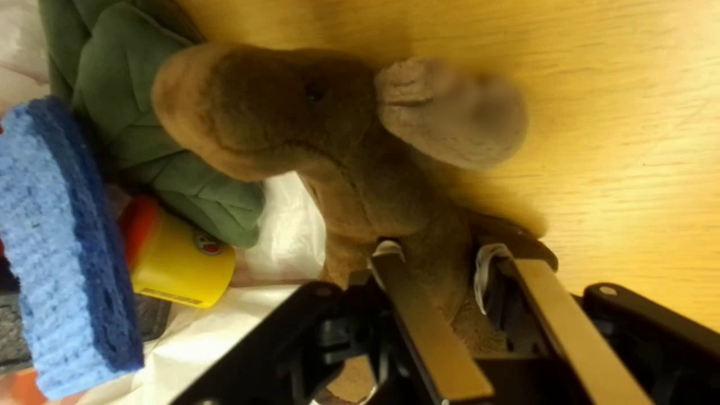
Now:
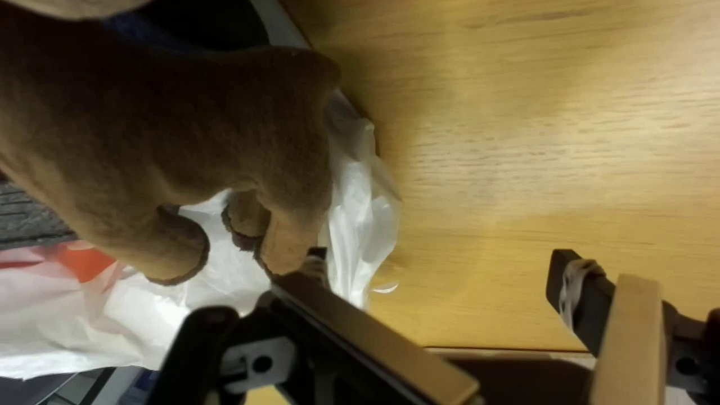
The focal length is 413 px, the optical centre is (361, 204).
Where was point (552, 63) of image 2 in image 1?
hidden
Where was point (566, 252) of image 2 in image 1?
on the gripper
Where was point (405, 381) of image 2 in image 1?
on the gripper
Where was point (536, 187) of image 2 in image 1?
hidden
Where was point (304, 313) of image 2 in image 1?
on the gripper
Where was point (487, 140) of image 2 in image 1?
hidden
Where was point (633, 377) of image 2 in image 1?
on the gripper
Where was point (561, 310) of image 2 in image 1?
on the gripper
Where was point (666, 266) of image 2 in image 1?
hidden
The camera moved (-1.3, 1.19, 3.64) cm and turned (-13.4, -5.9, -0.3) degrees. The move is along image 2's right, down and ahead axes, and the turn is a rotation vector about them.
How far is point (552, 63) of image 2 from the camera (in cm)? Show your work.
In image 1: hidden, so can't triangulate
Depth by eye ≈ 15.7 cm
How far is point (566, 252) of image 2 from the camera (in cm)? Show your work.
In image 1: it moves with the camera, so can't triangulate
Depth by eye ≈ 15.3 cm
